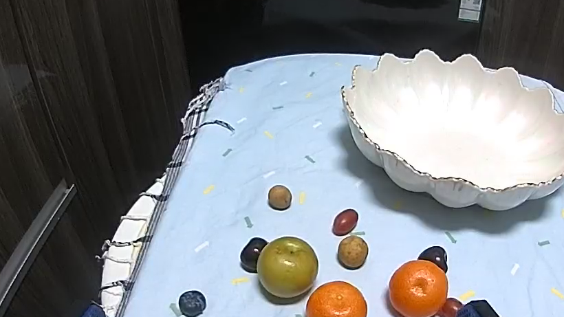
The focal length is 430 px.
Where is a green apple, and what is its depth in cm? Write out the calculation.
Position in the image: (287, 269)
Edges: (256, 267), (318, 267)
Size in the image = 318 − 256 = 62 px
Real size ≈ 4.7 cm
Distance = focal length × real size / size in the image = 430 × 4.7 / 62 = 32.6 cm
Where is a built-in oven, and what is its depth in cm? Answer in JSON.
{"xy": [327, 3], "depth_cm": 72.0}
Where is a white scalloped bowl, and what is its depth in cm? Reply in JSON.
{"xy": [463, 135], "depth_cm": 49.3}
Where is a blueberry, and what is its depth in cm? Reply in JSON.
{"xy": [192, 304], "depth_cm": 31.9}
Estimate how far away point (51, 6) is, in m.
0.45
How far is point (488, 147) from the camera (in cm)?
47.0
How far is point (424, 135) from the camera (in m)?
0.49
